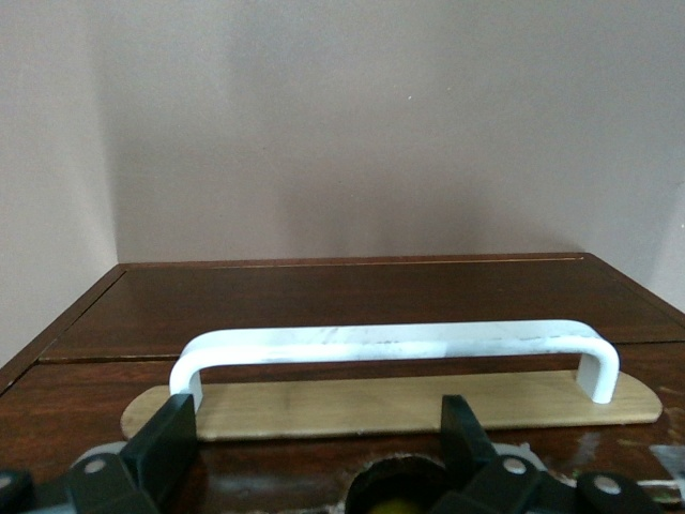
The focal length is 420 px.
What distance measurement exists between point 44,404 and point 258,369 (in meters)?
0.087

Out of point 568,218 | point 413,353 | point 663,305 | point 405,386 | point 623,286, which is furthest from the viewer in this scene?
point 568,218

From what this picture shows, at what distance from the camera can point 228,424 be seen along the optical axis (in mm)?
154

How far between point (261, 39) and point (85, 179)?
0.146 m

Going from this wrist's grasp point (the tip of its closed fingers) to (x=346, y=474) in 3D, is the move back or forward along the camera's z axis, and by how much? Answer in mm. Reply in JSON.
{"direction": "back", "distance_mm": 26}

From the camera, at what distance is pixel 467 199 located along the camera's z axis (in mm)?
289

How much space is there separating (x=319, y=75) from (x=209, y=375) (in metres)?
0.183

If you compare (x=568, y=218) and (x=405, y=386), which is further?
(x=568, y=218)

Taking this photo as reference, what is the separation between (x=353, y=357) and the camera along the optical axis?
14.6 centimetres

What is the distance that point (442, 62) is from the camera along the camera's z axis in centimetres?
25.2

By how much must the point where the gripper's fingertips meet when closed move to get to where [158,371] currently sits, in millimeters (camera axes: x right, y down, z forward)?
(-74, -13, 22)

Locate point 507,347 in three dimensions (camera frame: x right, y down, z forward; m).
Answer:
(0.059, 0.031, 0.149)

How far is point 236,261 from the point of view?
297mm

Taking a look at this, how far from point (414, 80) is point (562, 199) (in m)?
0.135

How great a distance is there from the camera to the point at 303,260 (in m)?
0.298

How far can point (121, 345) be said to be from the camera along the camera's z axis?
205mm

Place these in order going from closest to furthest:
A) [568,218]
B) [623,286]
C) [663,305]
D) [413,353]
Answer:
[413,353]
[663,305]
[623,286]
[568,218]

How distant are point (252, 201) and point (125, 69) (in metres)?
0.107

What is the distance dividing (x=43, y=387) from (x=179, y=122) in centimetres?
16.5

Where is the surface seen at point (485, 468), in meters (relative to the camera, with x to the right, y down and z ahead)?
(0.037, 0.055, 0.109)

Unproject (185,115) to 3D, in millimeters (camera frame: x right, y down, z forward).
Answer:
(-100, -91, 257)

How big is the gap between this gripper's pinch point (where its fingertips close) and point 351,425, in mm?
17

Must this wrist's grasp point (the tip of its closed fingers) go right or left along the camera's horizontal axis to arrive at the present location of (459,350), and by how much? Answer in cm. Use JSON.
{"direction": "right", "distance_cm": 5.1}

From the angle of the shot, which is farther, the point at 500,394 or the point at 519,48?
the point at 519,48

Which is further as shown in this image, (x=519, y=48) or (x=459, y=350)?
(x=519, y=48)

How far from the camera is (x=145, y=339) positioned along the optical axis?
20.9cm

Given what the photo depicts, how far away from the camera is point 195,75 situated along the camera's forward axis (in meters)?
0.248
